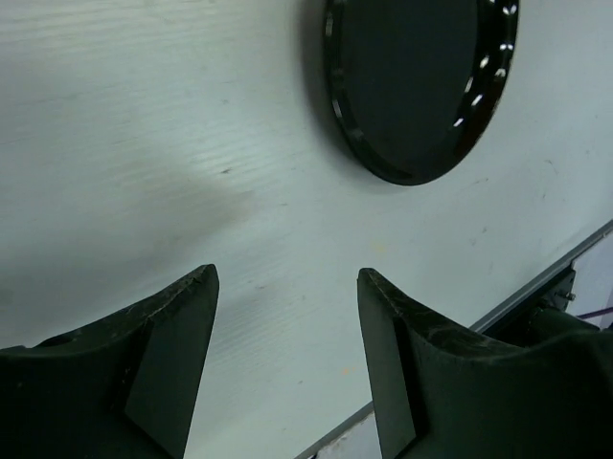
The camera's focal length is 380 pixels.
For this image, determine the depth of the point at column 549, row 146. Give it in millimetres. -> roughly 347 millimetres
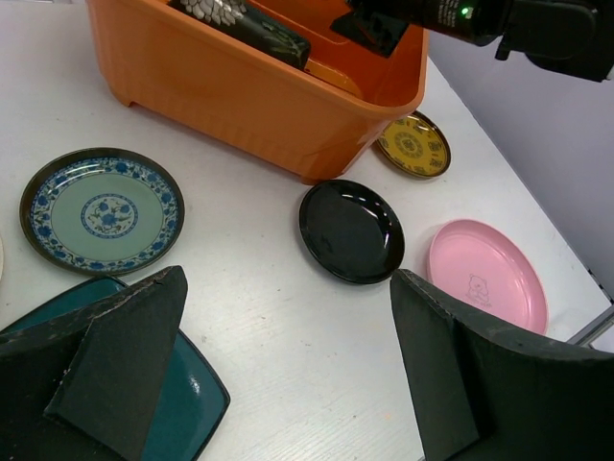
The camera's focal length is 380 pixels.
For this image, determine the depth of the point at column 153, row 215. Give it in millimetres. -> roughly 408 millimetres
